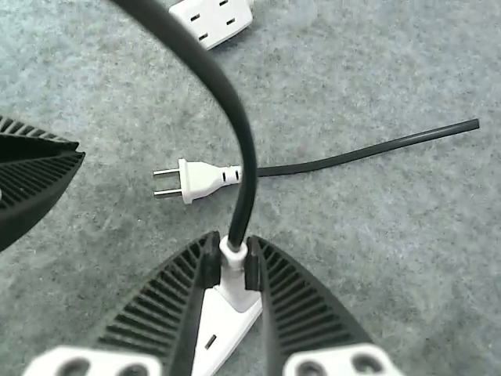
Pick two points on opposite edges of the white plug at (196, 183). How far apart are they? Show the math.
Actual size ≈ 2.3 cm
Endpoints: (194, 199), (199, 162)
Apparent size = √((199 − 194)² + (199 − 162)²) = 37 px
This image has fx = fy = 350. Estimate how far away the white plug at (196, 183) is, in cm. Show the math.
Distance = focal length × actual size / apparent size = 350 × 2.3 / 37 = 21.8 cm
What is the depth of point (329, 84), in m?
0.26
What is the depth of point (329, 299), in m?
0.10
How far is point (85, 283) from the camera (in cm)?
19.5
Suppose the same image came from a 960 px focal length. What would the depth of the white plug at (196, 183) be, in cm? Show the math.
Distance = focal length × actual size / apparent size = 960 × 2.3 / 37 = 59.7 cm
